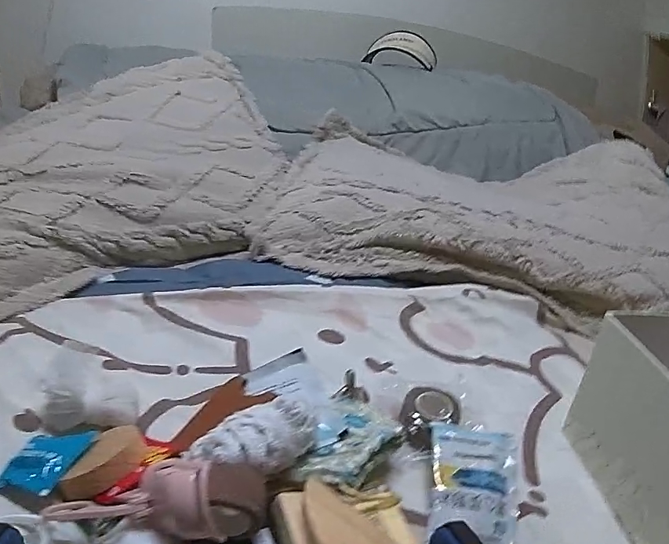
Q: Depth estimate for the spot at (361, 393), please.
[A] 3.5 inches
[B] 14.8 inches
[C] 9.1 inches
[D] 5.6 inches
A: B
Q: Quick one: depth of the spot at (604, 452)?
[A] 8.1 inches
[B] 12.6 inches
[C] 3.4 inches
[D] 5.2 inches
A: B
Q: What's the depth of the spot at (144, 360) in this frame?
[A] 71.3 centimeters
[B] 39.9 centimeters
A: B
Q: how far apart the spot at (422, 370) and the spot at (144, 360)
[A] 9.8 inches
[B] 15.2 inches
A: A
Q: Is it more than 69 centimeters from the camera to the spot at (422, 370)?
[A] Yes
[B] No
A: B
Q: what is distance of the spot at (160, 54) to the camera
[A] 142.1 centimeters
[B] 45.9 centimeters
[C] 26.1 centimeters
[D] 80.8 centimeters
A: D
